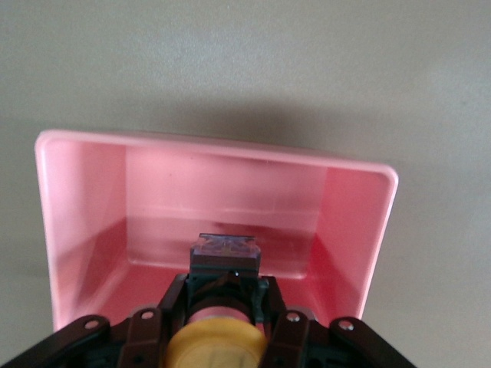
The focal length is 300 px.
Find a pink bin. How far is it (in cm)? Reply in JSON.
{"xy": [128, 198], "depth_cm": 19.2}
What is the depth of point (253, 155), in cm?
11.7
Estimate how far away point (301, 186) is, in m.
0.191
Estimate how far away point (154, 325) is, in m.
0.107
